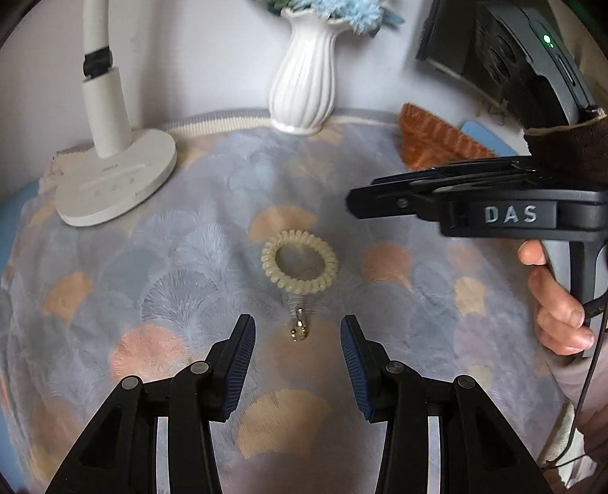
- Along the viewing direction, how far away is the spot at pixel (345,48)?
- Around 30.5 centimetres.
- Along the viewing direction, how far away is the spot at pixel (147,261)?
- Around 15.4 centimetres.
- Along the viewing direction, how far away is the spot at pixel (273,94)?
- Around 26.0 centimetres.
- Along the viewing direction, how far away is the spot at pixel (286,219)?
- Around 20.4 centimetres.
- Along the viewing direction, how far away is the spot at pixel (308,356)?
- Around 13.7 centimetres.
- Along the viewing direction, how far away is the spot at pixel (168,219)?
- Around 18.1 centimetres.
